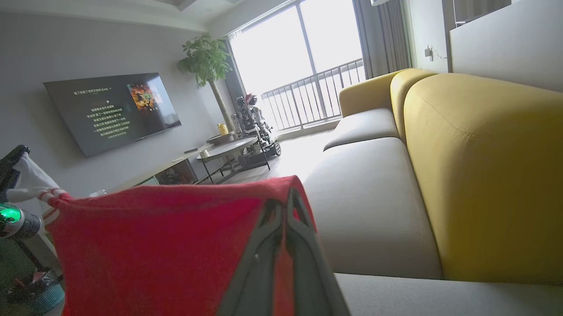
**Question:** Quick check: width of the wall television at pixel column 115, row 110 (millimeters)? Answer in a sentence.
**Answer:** The real-world width of the wall television at pixel column 115, row 110 is close to 743 mm.

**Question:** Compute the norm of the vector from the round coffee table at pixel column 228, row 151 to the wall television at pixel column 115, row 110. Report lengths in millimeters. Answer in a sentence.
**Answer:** The round coffee table at pixel column 228, row 151 and the wall television at pixel column 115, row 110 are 1280 mm apart.

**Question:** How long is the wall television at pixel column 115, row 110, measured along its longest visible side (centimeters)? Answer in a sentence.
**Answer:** End to end, the wall television at pixel column 115, row 110 spans about 117.1 cm.

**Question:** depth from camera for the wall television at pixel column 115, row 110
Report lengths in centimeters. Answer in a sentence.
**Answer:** The camera is separated from the wall television at pixel column 115, row 110 by 229.9 cm.

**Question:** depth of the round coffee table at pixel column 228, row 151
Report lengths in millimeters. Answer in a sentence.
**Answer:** Along the camera's viewing axis, the round coffee table at pixel column 228, row 151 is 2451 mm out.

